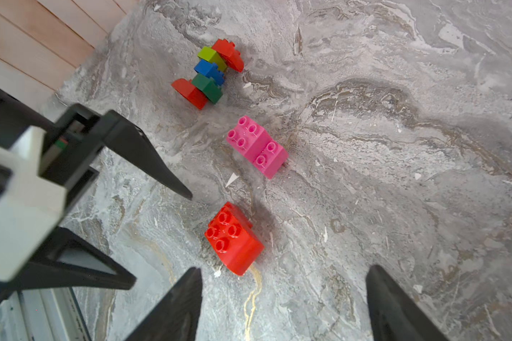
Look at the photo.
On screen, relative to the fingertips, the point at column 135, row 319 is lower.
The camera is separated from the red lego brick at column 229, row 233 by 21.7cm.
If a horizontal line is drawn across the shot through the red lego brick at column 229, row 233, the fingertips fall below it.
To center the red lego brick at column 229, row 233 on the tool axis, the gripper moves 5.3cm to the left and 7.7cm down.
